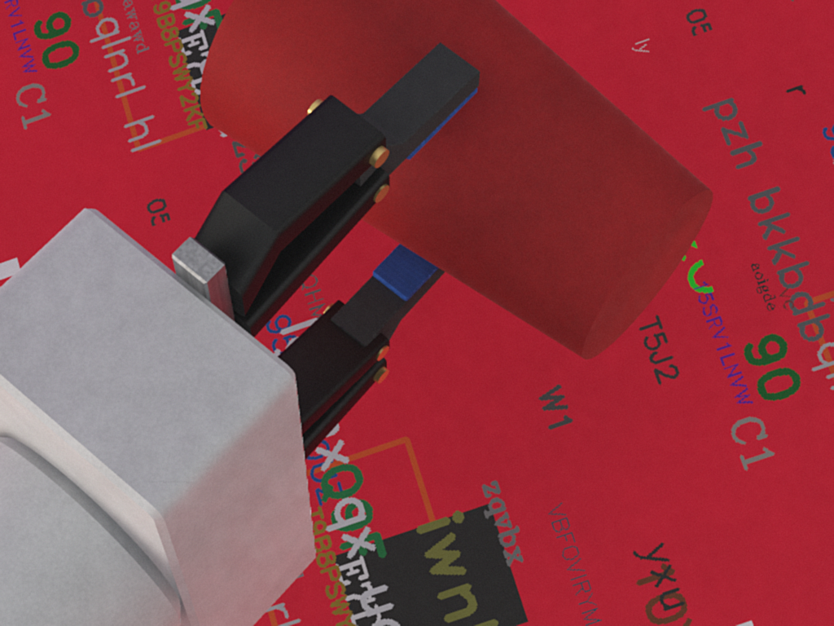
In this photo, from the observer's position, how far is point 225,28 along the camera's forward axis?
17.15 inches

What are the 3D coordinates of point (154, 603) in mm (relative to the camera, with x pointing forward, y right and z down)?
(389, -55, 61)

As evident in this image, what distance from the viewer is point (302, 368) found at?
465mm

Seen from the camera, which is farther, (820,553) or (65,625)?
(820,553)

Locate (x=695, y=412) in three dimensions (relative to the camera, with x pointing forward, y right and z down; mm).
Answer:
(541, 81, 29)

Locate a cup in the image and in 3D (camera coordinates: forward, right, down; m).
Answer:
[495, 172], at (0.420, 0.018, -0.032)

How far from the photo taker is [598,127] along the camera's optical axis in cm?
42.5

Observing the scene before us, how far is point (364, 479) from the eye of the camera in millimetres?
550

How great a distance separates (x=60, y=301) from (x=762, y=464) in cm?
24.2

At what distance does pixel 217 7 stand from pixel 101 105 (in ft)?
0.159

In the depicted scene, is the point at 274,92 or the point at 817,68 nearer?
the point at 274,92

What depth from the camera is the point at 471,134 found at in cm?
42.1

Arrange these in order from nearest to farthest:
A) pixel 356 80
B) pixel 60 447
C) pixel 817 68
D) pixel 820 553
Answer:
pixel 60 447 → pixel 356 80 → pixel 820 553 → pixel 817 68

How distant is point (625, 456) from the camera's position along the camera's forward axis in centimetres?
54.1

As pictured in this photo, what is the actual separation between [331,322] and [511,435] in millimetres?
96

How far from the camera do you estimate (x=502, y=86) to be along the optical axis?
42.4 cm

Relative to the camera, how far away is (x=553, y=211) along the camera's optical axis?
41.7cm

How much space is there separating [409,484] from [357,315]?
0.091 metres
